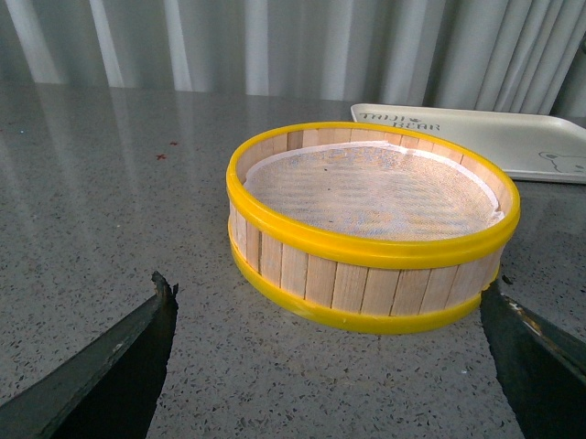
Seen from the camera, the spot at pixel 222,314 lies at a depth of 23.6 cm.
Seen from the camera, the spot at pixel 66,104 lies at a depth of 62.7 cm.
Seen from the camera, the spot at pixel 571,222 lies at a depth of 35.9 cm.
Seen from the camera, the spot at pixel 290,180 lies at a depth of 33.7 cm.
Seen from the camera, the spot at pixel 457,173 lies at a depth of 33.4 cm.
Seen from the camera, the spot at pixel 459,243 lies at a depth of 20.3 cm.
